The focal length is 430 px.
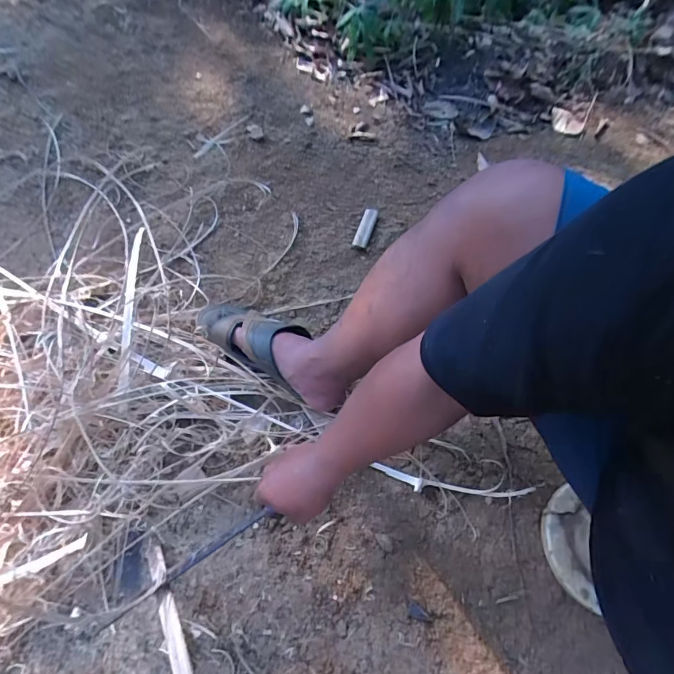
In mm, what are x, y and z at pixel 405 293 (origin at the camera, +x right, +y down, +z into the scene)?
(78, -49, 491)

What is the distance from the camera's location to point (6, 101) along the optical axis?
1.063 metres

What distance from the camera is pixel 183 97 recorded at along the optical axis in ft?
3.659

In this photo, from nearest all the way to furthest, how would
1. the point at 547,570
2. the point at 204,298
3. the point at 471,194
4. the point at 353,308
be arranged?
the point at 471,194
the point at 353,308
the point at 547,570
the point at 204,298

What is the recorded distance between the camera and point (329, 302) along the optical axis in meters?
0.833

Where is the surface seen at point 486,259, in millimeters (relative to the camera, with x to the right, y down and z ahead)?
(145, -76, 419)

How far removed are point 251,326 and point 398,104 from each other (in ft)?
2.908

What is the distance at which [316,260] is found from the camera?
883 millimetres

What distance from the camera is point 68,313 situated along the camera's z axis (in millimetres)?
747

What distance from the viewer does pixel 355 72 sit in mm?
1319

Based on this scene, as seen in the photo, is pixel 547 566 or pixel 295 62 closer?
pixel 547 566

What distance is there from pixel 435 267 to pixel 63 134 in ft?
3.324

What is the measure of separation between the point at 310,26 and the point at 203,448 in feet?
4.547

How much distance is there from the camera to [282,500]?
1.714 feet

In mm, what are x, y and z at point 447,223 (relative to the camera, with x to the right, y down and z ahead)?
(109, -112, 425)

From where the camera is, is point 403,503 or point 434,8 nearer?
point 403,503

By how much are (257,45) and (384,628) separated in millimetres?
1510

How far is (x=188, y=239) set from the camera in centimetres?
90.4

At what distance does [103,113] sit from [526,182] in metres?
1.058

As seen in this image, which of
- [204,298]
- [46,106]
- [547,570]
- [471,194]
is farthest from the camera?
[46,106]

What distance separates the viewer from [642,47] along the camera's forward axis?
4.561 feet

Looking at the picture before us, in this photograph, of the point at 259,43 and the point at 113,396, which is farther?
the point at 259,43

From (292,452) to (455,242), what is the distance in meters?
0.330
